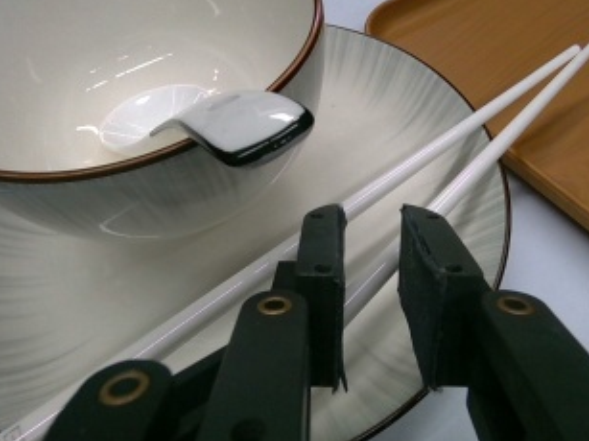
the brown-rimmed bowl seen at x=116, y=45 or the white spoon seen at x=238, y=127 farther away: the brown-rimmed bowl
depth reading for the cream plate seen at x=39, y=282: 14.7 centimeters
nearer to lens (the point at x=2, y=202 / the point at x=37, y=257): the point at x=2, y=202
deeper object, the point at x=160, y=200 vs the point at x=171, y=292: the point at x=171, y=292
